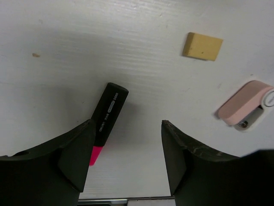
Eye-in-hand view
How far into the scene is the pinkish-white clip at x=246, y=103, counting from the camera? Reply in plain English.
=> The depth of the pinkish-white clip at x=246, y=103 is 19.2cm.
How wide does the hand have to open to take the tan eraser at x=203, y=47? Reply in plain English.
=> The true width of the tan eraser at x=203, y=47 is 2.3cm.
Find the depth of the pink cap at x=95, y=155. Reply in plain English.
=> The pink cap at x=95, y=155 sits 19.9cm from the camera.
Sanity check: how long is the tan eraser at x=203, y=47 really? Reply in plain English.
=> The true length of the tan eraser at x=203, y=47, not its pixel size, is 3.5cm.
